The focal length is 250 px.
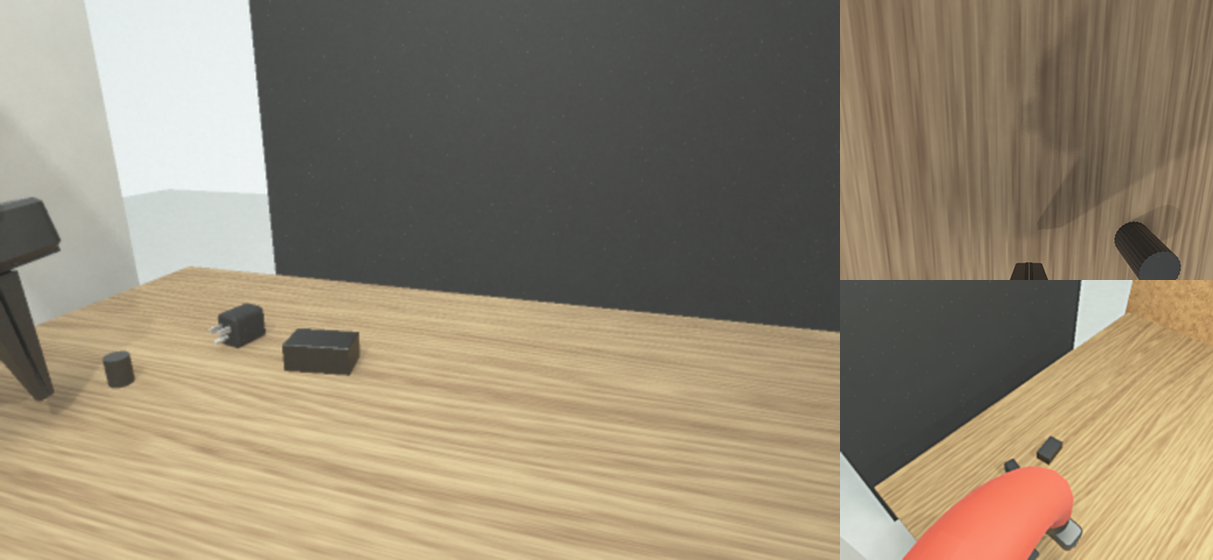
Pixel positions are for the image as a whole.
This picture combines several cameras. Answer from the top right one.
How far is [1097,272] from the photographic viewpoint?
0.502 feet

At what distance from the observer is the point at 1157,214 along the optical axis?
14.8 cm

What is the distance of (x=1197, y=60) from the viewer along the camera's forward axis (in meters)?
0.13

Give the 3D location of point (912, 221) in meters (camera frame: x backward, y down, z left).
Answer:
(-0.135, 0.045, 0.063)

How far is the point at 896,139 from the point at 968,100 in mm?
42

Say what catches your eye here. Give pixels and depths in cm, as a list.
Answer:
- cap [1146, 253]: 12.3 cm

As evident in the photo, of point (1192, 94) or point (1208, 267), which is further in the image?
point (1208, 267)

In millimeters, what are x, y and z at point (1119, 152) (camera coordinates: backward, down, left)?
(-138, 7, -52)

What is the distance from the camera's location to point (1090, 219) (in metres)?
0.14

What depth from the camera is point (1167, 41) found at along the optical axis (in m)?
0.13

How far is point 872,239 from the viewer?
134 millimetres

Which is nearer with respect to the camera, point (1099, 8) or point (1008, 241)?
point (1099, 8)

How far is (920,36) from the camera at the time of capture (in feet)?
0.38

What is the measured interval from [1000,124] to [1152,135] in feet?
0.28

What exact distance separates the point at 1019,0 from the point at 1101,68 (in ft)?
0.17

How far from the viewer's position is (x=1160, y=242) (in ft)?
0.42

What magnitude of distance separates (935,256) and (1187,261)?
157 millimetres
